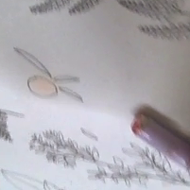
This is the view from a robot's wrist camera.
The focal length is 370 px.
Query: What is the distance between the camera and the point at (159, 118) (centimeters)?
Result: Roughly 10.0 cm
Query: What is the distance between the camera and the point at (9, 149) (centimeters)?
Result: Roughly 13.1 cm
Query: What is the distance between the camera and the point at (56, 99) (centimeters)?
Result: Roughly 10.6 cm
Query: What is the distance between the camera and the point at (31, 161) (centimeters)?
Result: Roughly 13.3 cm
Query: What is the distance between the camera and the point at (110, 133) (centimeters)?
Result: Roughly 11.1 cm
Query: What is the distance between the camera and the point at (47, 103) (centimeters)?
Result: Roughly 10.8 cm
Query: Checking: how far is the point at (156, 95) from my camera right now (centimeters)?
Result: Roughly 9.5 cm
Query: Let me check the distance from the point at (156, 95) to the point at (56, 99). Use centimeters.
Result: Roughly 2.9 cm
